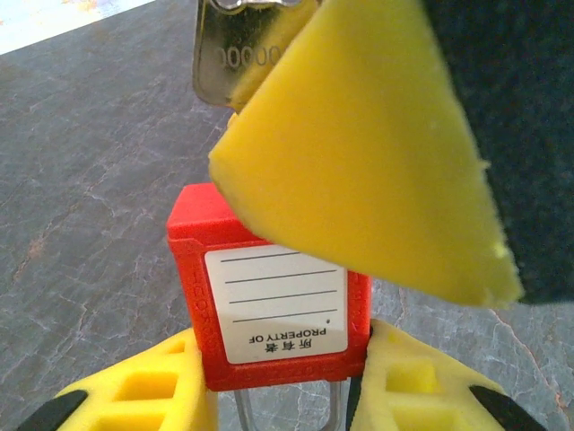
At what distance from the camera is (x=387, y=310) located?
0.794ft

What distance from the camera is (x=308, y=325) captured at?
7.6cm

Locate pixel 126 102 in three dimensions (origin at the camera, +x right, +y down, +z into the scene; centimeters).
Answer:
(-17.7, -12.9, 39.9)

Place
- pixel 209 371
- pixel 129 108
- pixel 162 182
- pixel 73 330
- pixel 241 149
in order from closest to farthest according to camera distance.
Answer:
pixel 241 149 → pixel 209 371 → pixel 73 330 → pixel 162 182 → pixel 129 108

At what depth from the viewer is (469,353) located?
0.733 ft

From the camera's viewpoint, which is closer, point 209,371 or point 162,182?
point 209,371

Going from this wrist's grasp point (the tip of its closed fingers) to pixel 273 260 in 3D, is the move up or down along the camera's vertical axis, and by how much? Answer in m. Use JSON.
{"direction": "up", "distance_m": 0.026}

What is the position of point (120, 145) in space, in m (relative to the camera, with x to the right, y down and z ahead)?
(-0.162, -0.070, 0.352)

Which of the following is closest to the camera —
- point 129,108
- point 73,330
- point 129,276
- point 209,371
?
point 209,371

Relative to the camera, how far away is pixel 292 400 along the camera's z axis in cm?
20.7

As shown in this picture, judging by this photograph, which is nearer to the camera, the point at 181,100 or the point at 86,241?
the point at 86,241

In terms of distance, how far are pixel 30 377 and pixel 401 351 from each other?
0.238 metres

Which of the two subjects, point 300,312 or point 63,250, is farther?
point 63,250

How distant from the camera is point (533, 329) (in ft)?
0.765

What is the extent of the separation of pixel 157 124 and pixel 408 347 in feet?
1.181

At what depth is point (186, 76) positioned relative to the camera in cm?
43.5

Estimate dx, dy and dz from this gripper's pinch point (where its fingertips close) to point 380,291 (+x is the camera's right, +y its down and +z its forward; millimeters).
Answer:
(69, 19, 158)

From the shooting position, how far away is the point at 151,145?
13.89 inches

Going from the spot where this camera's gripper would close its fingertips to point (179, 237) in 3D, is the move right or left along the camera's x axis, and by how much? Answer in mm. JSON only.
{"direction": "left", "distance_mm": 21}

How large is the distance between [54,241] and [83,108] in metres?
0.187

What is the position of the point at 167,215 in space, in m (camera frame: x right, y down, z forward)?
(-0.097, -0.001, 0.295)

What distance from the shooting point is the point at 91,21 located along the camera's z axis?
53.5 centimetres

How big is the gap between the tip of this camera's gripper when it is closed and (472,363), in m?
0.182

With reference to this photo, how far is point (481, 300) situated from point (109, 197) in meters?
0.321

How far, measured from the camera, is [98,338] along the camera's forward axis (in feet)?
0.753

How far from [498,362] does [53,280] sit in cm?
30.9

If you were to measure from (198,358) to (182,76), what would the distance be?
0.427 meters
